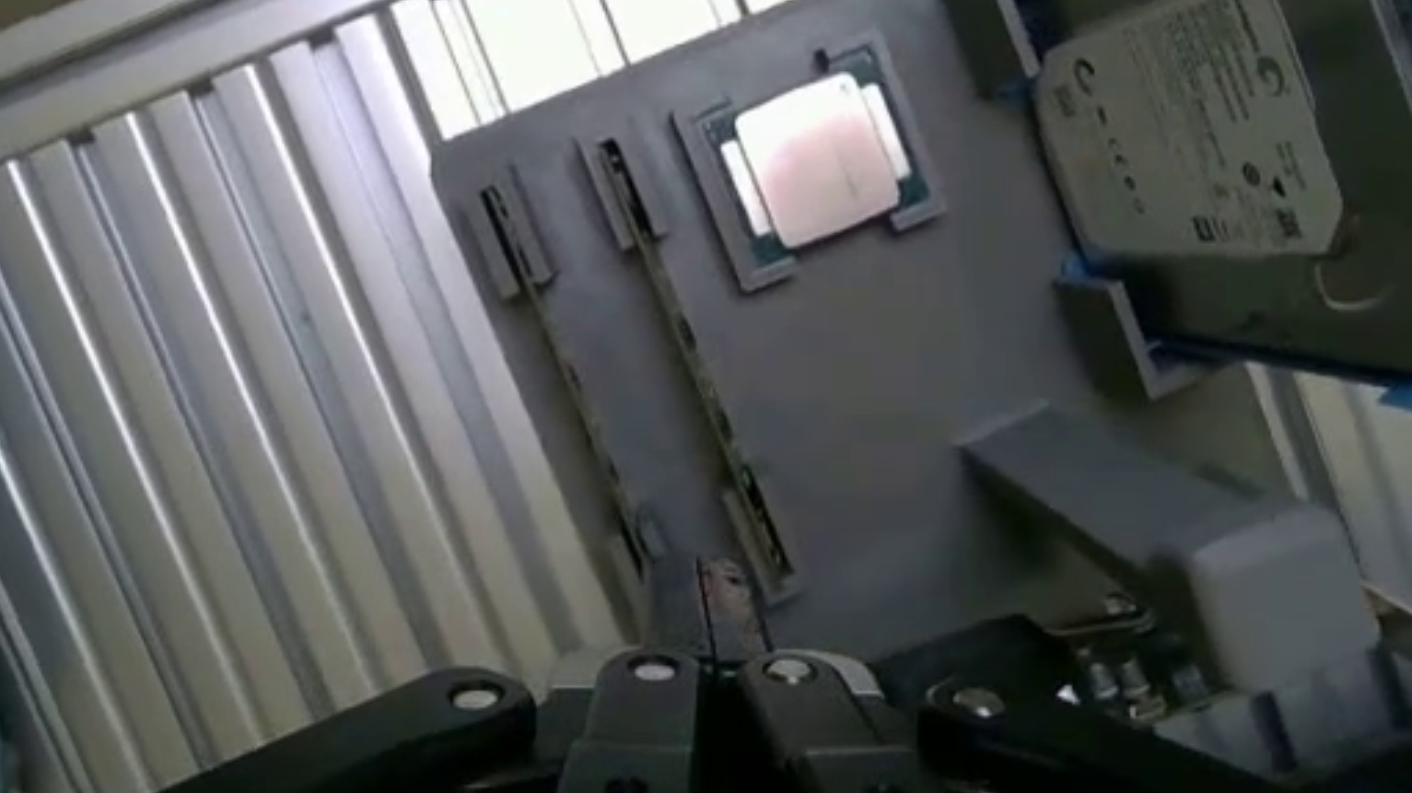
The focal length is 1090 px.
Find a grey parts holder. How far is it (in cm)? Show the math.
Position in the image: (758, 382)
Edges: (553, 462), (1070, 251)
Size in the image = √((1070 - 553)² + (462 - 251)²) = 558 px
True size ≈ 17.0 cm
Depth = focal length × true size / size in the image = 1090 × 17.0 / 558 = 33.2 cm
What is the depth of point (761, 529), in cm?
31.2
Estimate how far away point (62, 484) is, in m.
0.342
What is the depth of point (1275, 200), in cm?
22.4
